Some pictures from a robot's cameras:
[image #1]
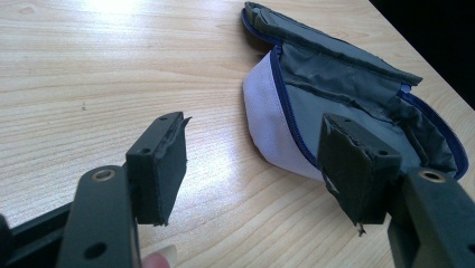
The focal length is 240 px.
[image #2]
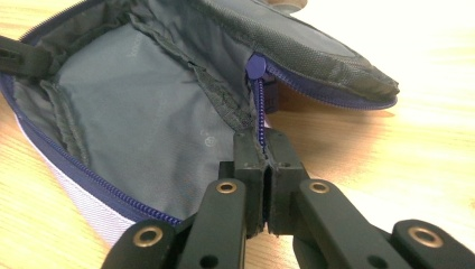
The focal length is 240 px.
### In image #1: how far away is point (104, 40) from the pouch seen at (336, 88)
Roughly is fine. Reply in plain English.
My estimate is 23 centimeters.

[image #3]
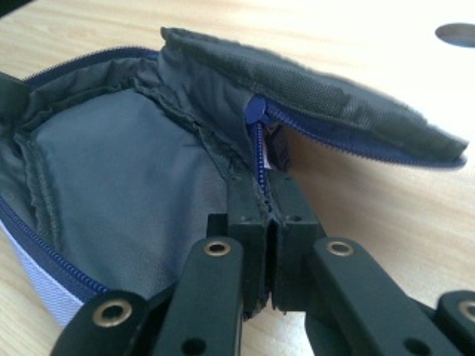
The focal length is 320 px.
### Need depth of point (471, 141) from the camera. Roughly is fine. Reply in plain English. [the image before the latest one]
About 15 centimeters from the camera.

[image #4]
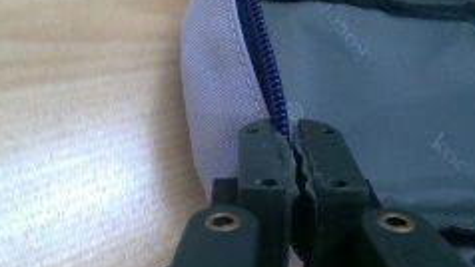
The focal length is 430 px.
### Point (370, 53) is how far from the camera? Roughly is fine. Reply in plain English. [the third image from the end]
It's roughly 20 centimeters from the lens.

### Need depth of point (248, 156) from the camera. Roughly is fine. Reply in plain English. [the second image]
Roughly 9 centimeters.

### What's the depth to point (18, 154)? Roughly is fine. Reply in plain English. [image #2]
I'd say 18 centimeters.

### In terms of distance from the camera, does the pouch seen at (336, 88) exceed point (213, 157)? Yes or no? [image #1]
Yes.

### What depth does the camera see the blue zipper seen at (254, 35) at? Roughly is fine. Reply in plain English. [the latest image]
Approximately 11 centimeters.

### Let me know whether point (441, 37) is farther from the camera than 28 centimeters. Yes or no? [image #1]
Yes.

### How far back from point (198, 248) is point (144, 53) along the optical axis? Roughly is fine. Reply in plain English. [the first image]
It's 6 centimeters farther away.

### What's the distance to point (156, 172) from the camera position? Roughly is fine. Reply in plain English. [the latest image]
About 14 centimeters from the camera.

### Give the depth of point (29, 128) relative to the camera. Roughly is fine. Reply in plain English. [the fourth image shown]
It's about 13 centimeters away.

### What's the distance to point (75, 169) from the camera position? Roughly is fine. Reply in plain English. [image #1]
Looks like 13 centimeters.

